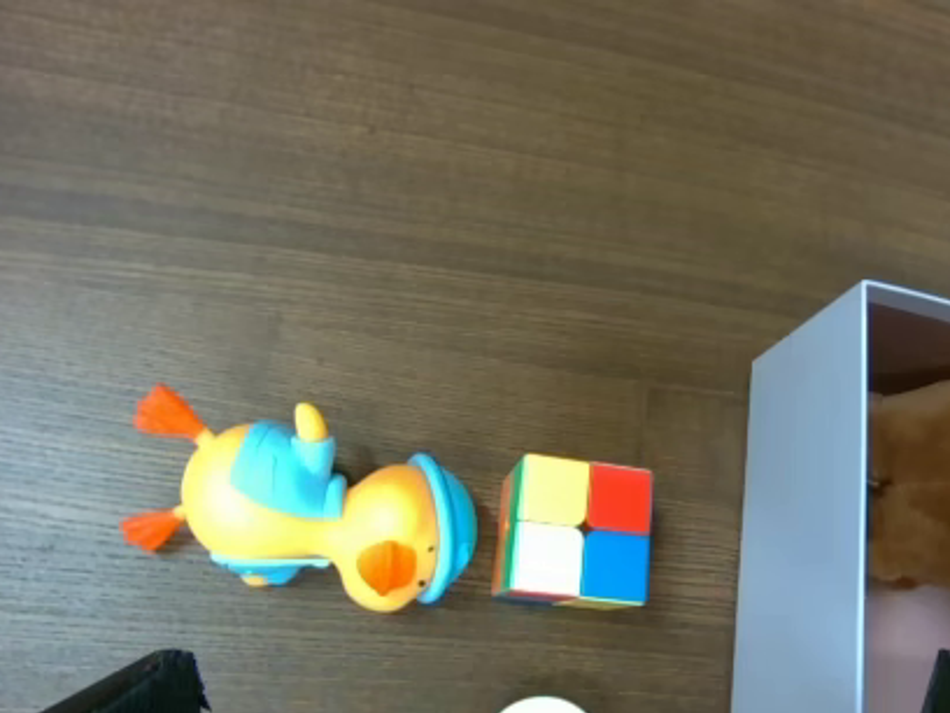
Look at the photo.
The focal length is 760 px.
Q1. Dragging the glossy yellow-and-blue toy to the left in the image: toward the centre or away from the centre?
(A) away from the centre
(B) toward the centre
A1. A

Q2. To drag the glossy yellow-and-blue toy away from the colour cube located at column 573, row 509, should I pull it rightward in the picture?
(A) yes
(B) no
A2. B

